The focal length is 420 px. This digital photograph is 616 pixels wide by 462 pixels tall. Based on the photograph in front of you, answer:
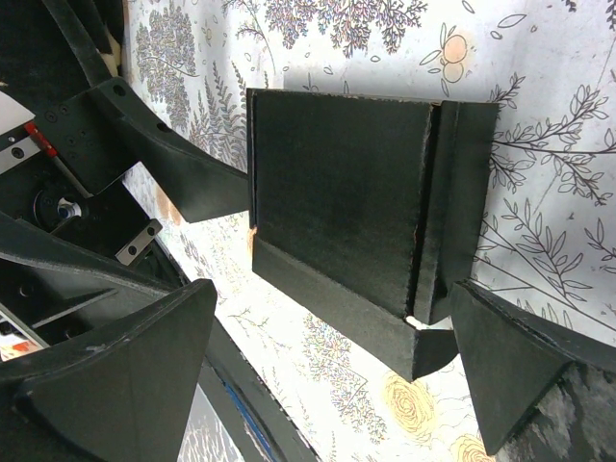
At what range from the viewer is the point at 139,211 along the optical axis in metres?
0.279

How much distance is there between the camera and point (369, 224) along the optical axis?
162 mm

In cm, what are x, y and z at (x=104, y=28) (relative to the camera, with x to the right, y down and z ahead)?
(-21.1, -21.1, 44.6)

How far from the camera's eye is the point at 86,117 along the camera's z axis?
251mm

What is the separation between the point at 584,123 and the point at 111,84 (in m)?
0.247

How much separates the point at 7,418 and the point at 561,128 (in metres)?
0.148

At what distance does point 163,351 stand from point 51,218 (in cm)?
17.2

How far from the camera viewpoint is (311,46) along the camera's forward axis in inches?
8.43

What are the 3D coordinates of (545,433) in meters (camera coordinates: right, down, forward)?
(0.048, 0.041, 0.079)

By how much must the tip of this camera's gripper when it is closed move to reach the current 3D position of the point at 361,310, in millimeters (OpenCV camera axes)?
(14, 14, 27)

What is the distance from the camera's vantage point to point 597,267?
12.3cm

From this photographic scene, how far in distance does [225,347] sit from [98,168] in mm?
211

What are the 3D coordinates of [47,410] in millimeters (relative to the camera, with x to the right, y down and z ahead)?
(-40, 28, 65)

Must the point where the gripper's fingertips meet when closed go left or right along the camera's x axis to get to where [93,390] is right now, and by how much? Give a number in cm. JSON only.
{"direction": "left", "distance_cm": 4.8}

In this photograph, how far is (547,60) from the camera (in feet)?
0.407

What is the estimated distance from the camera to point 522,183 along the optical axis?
13.7 centimetres

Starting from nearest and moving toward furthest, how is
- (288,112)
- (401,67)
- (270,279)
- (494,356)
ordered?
(494,356), (401,67), (288,112), (270,279)

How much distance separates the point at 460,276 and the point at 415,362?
0.121ft

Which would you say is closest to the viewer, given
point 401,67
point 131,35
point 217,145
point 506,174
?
point 506,174

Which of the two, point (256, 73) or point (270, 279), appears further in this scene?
point (256, 73)

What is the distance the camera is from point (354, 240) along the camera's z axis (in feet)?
0.562

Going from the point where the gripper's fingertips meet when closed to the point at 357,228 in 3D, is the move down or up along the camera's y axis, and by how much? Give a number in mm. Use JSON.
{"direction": "up", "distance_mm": 21}

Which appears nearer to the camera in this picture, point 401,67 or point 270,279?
point 401,67

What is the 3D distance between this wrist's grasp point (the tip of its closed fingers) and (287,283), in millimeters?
77

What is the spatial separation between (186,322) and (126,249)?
16.0 cm

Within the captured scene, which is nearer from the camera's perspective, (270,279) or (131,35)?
(270,279)

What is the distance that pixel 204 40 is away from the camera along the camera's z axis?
0.310 meters
